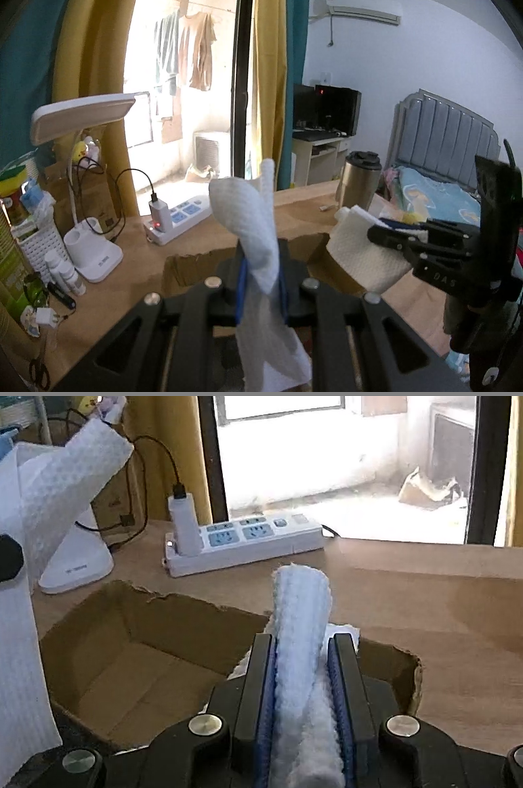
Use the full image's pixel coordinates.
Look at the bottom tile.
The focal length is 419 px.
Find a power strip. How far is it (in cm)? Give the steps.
Position in the image: (246, 543)
Edges: (164, 556), (320, 525)
Span in the image = √((320 - 164)² + (556 - 525)²) = 159 px
Physical span ≈ 19.0 cm
Depth = focal length × physical span / span in the image = 419 × 19.0 / 159 = 50.1 cm
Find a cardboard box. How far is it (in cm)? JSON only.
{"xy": [144, 642], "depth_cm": 35.2}
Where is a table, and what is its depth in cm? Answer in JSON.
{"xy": [476, 594], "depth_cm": 39.7}
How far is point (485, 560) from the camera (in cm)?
45.4
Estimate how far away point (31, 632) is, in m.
0.156
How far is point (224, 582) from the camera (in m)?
0.458
